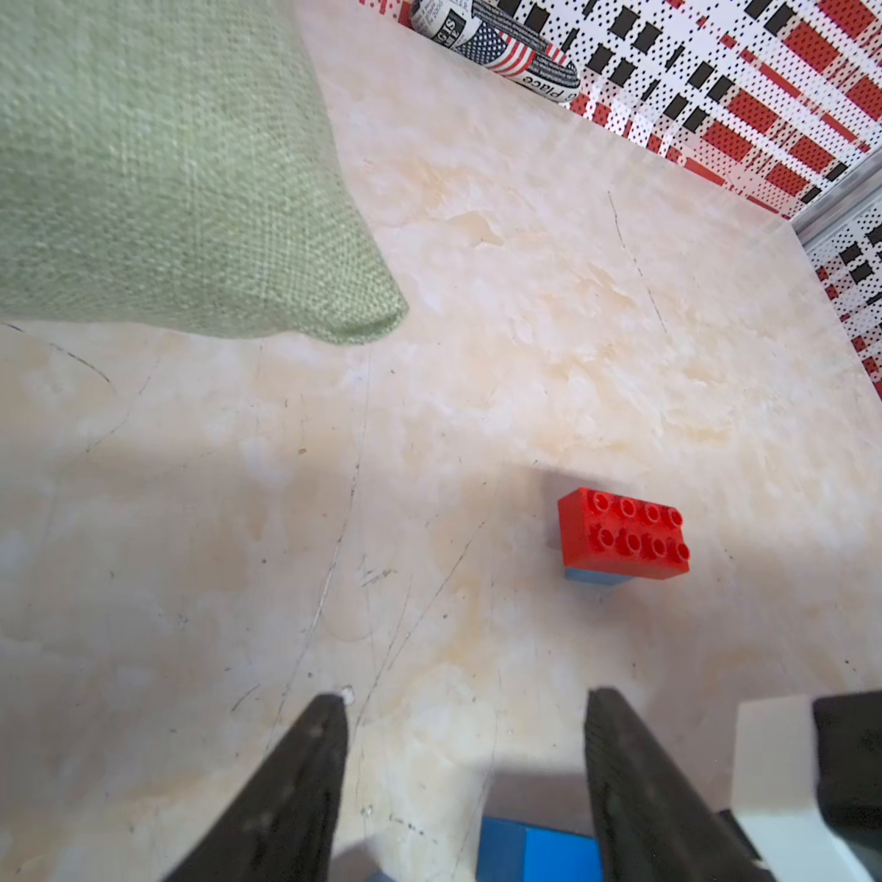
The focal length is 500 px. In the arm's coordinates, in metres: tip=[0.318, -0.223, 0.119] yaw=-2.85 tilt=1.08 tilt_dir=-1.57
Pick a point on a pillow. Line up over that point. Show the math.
Pillow: pixel (76, 160)
Going straight down, the gripper lands at: (322, 732)
Offset right in the image ~ -0.092 m
Offset up in the image ~ 0.092 m
Image right, in the arm's axes = (cos(yaw), sin(yaw)) = (cos(-2.85), sin(-2.85)) = (-0.958, -0.287)
Image up, in the arm's axes = (-sin(yaw), cos(yaw)) = (0.287, -0.958)
Move = offset right * image right + offset up * image up = -0.092 * (-0.958, -0.287) + 0.092 * (0.287, -0.958) = (0.115, -0.062) m
Goal = tip + move = (0.318, -0.223) + (0.115, -0.062) = (0.433, -0.285) m
Distance to move = sqrt(0.115**2 + (-0.062)**2) = 0.131 m
Lined up before moving (within 0.02 m)? 0.131 >= 0.02, so no
